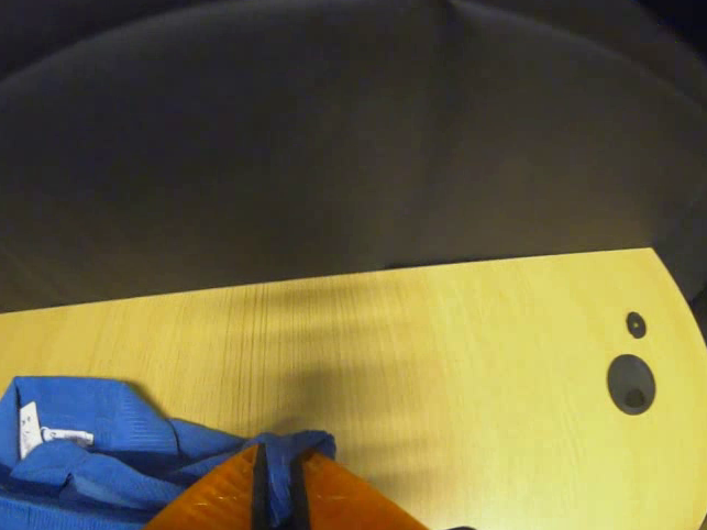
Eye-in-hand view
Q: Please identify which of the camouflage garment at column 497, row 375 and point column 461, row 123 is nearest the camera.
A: Not in the image.
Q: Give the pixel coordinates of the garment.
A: column 29, row 496
